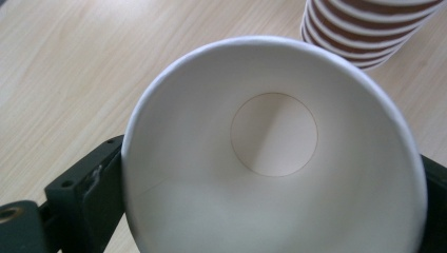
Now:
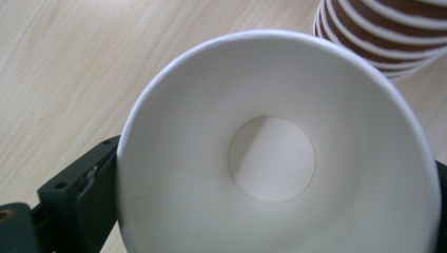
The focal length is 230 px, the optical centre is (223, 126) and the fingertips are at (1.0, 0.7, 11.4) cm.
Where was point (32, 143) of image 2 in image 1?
[58, 117]
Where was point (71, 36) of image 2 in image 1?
[97, 29]
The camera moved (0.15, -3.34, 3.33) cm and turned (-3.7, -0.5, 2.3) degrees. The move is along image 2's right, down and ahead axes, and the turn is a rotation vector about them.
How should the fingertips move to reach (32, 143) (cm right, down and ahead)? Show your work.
Same point in image 1: (58, 117)
Lens distortion: small
Corrected for the turn = (58, 117) rotated by (3.7, 0.5, -2.3) degrees = (60, 109)
Disparity in y = 109 - 143 = -34 px
Pixels from centre = 109 - 126 = -17 px
Depth = (focal length · move down - pixels from centre · move ahead) / disparity = (230 · (-3.34) - (-17) · 3.33) / (-34) = (-768.2 - (-56.61)) / (-34) = -711.59 / (-34) = 20.9 cm
Right of the camera ≈ -17.6 cm
Down from the camera ≈ 1.6 cm
Offset = (right, down, depth) - fingertips = (-17.6, 1.6, 20.9) - (1.0, 0.7, 11.4) = (-18.6, 0.9, 9.5) cm
Would closing now pinch that exact spot? no
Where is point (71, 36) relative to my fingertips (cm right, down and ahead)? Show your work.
Same point in image 1: (97, 29)
Lens distortion: small
Corrected for the turn = (97, 29) rotated by (3.7, 0.5, -2.3) degrees = (92, 17)
Disparity in x = 92 - 71 = 21 px
Pixels from centre = 92 - 223 = -131 px
Depth = (focal length · move right - pixels from centre · move ahead) / disparity = (230 · 0.15 - (-131) · 3.33) / 21 = (34.5 - (-436.23)) / 21 = 470.73 / 21 = 22.4 cm
Right of the camera ≈ -15.1 cm
Down from the camera ≈ -8.9 cm
Offset = (right, down, depth) - fingertips = (-15.1, -8.9, 22.4) - (1.0, 0.7, 11.4) = (-16.1, -9.6, 11.0) cm
Would closing now pinch that exact spot? no
